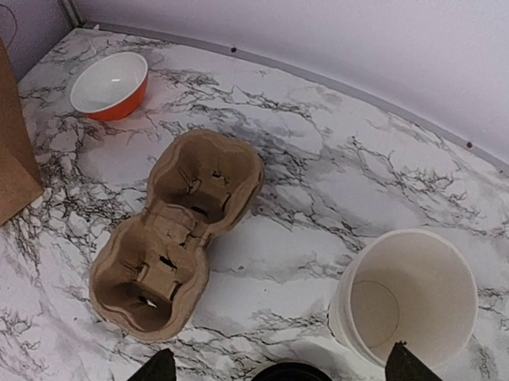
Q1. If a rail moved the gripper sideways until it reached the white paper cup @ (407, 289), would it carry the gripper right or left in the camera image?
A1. Right.

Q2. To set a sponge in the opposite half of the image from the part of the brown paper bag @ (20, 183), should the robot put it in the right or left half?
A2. Right.

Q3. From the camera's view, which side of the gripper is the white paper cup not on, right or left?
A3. Left.

